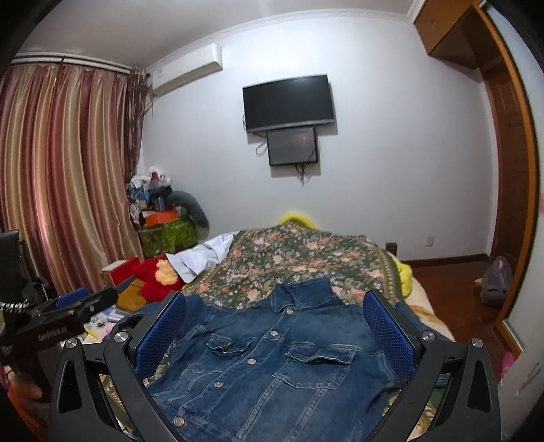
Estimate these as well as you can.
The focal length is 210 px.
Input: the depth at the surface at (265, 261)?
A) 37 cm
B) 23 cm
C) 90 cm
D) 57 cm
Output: C) 90 cm
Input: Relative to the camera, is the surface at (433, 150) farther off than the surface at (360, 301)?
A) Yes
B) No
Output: A) Yes
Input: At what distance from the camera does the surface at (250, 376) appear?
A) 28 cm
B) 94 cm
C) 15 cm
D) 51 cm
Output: A) 28 cm
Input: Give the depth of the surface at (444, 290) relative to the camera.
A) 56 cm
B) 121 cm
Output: B) 121 cm
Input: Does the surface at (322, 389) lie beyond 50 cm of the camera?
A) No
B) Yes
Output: A) No
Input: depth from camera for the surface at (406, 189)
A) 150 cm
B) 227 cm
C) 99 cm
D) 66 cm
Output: A) 150 cm
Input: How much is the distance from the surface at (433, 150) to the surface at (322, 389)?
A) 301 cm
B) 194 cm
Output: B) 194 cm
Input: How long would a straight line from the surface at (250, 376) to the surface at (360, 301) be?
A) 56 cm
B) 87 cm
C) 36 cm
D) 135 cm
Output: C) 36 cm
